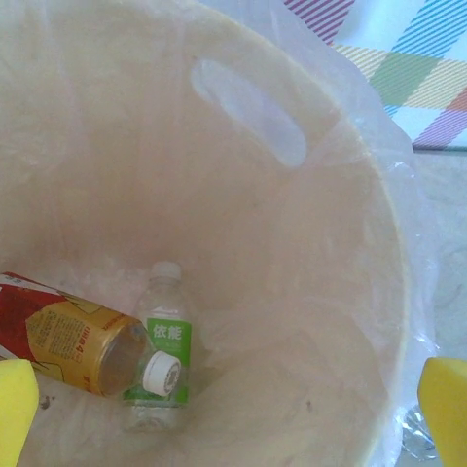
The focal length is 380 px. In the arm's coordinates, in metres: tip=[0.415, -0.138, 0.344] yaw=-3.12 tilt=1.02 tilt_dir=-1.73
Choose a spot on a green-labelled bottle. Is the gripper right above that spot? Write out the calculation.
Green-labelled bottle: pixel (161, 345)
Spot straight below the gripper: (133, 440)
Error right in the image ≈ 0.014 m
Error up in the image ≈ 0.076 m
Image right, in the arm's axes = (cos(yaw), sin(yaw)) = (cos(-3.12), sin(-3.12)) = (-1.000, -0.022)
Image up, in the arm's axes = (-sin(yaw), cos(yaw)) = (0.022, -1.000)
Move = error right * image right + error up * image up = 0.014 * (-1.000, -0.022) + 0.076 * (0.022, -1.000) = (-0.012, -0.076) m
New position = tip + move = (0.415, -0.138) + (-0.012, -0.076) = (0.403, -0.214) m
Distance to move = sqrt((-0.012)^2 + (-0.076)^2) = 0.077 m
Lined up (within 0.02 m)? 0.077 >= 0.02, so no
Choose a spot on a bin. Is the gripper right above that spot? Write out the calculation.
Bin: pixel (328, 321)
Spot straight below the gripper: (133, 440)
Error right in the image ≈ 0.068 m
Error up in the image ≈ 0.040 m
Image right, in the arm's axes = (cos(yaw), sin(yaw)) = (cos(-3.12), sin(-3.12)) = (-1.000, -0.022)
Image up, in the arm's axes = (-sin(yaw), cos(yaw)) = (0.022, -1.000)
Move = error right * image right + error up * image up = 0.068 * (-1.000, -0.022) + 0.040 * (0.022, -1.000) = (-0.067, -0.041) m
New position = tip + move = (0.415, -0.138) + (-0.067, -0.041) = (0.348, -0.179) m
Distance to move = sqrt((-0.067)^2 + (-0.041)^2) = 0.079 m
Lined up (within 0.02 m)? 0.079 >= 0.02, so no
